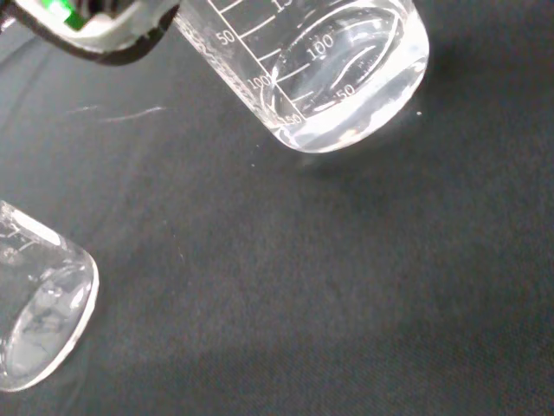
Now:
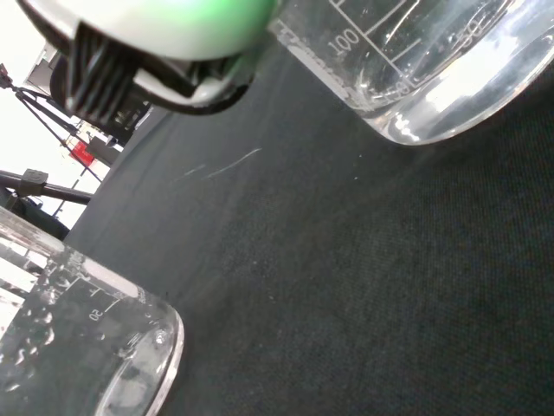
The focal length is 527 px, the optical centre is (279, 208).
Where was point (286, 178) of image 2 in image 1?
[191, 148]
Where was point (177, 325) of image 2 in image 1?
[92, 267]
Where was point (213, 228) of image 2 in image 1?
[118, 178]
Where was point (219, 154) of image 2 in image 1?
[117, 99]
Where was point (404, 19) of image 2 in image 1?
[304, 74]
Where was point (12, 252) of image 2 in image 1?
out of view
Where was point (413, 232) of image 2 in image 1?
[294, 223]
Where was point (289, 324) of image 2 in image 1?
[197, 279]
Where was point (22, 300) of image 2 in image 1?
out of view
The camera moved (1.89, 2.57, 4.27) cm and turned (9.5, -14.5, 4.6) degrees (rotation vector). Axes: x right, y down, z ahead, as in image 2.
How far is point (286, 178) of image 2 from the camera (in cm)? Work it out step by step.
Same point in image 1: (191, 148)
Lens distortion: small
With the camera's turn undone = (191, 148) rotated by (-9.5, 14.5, -4.6) degrees = (325, 238)
Shift in y = 238 − 178 = 60 px
Pixels from centre = 238 − 208 = 30 px
Depth = (focal length × move down − pixels from centre × move ahead) ÷ shift = (527 × 2.57 − 30 × 4.27) ÷ 60 = (1354.39 − 128.1) ÷ 60 = 1226.29 ÷ 60 = 20.4 cm
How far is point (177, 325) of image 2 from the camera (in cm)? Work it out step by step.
Same point in image 1: (92, 267)
Lens distortion: small
With the camera's turn undone = (92, 267) rotated by (-9.5, 14.5, -4.6) degrees = (238, 362)
Shift in x = 238 − 177 = 61 px
Pixels from centre = 238 − 279 = -41 px
Depth = (focal length × move right − pixels from centre × move ahead) ÷ shift = (527 × 1.89 − (-41) × 4.27) ÷ 61 = (996.03 − (-175.07)) ÷ 61 = 1171.1 ÷ 61 = 19.2 cm
